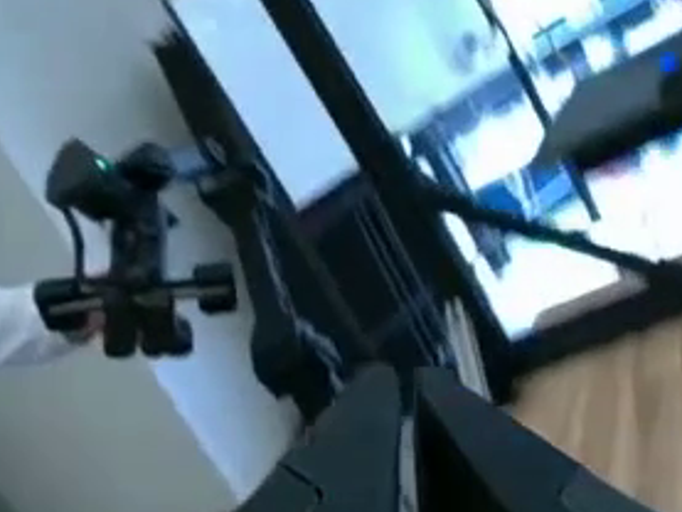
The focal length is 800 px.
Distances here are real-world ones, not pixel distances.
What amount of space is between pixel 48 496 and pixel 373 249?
1.627 m

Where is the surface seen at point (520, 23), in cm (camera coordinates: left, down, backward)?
(-74.8, -97.0, -334.1)

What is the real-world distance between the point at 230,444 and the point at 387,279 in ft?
3.052

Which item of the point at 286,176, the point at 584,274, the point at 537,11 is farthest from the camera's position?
the point at 537,11

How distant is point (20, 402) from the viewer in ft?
9.865

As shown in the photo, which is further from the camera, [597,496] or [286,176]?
[286,176]

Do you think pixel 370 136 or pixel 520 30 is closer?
pixel 370 136

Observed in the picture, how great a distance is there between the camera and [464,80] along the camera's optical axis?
3404mm

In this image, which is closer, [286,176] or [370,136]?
[370,136]

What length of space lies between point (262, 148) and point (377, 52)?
31.32 inches

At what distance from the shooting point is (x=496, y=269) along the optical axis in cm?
86.2

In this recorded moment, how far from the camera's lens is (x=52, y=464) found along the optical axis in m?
3.065

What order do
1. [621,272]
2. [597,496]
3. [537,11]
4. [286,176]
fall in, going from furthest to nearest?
[537,11] → [286,176] → [621,272] → [597,496]

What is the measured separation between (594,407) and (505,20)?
2.904m

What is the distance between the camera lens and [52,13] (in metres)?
2.791

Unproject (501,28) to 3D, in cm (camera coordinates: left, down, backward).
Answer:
(-67.2, -95.8, -337.0)

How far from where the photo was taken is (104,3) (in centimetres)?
304.1

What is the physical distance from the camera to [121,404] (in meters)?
2.947

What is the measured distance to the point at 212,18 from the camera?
9.232 feet

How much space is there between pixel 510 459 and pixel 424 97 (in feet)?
11.195

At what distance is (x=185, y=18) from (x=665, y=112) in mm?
2092

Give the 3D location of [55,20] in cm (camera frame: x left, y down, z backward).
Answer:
(100.7, -82.7, -278.9)

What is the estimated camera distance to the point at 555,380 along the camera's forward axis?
0.805 meters
